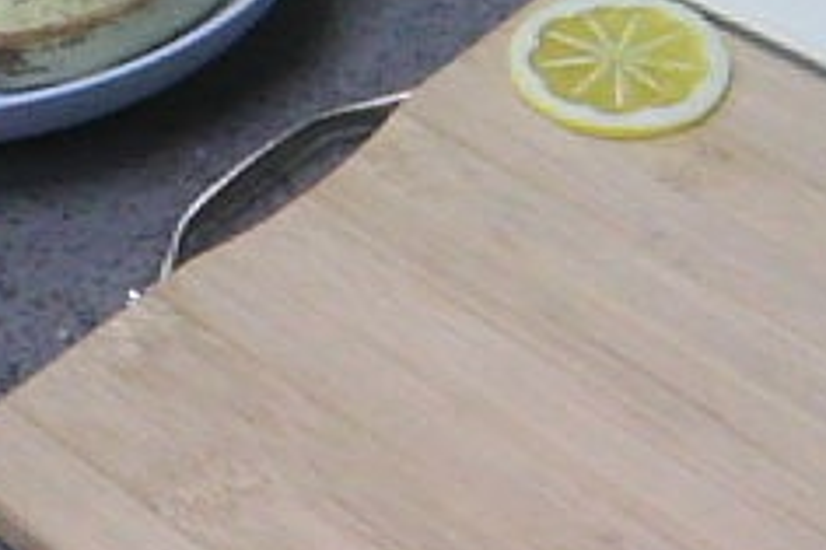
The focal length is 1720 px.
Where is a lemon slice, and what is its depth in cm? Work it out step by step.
Location: (621, 64)
Endpoints: (509, 63), (729, 63)
Apparent size = 729 - 509 = 220 px
Real size ~ 5.8 cm
Distance from the camera = focal length * real size / apparent size = 1720 * 5.8 / 220 = 45.3 cm
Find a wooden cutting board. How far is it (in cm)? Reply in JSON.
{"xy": [551, 446], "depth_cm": 37.6}
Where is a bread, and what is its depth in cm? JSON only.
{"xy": [5, 29], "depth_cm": 45.5}
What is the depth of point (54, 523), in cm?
36.1
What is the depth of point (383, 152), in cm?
43.6
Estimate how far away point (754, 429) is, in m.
0.380
